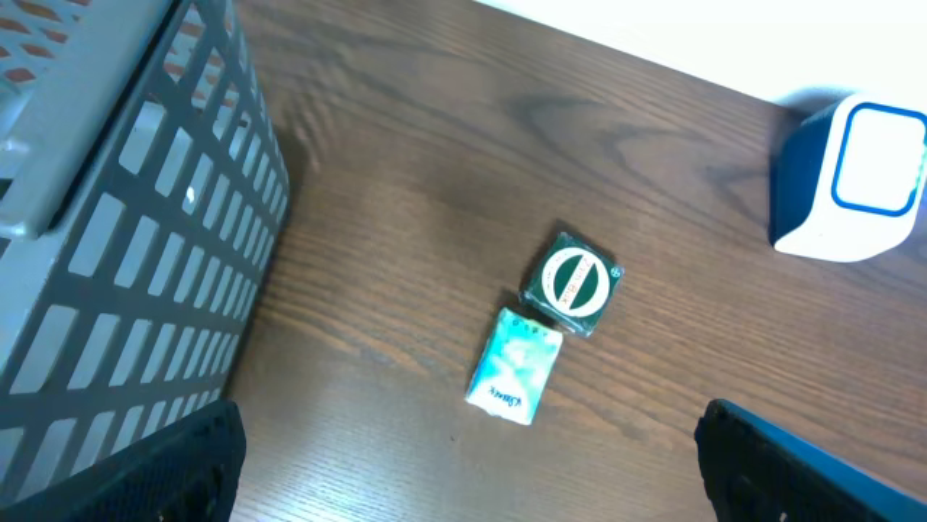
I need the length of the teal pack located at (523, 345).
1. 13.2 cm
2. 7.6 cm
2.
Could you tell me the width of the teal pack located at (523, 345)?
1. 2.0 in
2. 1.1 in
1.
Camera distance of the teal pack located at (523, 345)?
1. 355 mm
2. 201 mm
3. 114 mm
1.
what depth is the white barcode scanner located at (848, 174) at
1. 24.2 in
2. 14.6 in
2.
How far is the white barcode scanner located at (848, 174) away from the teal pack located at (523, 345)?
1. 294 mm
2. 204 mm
1.
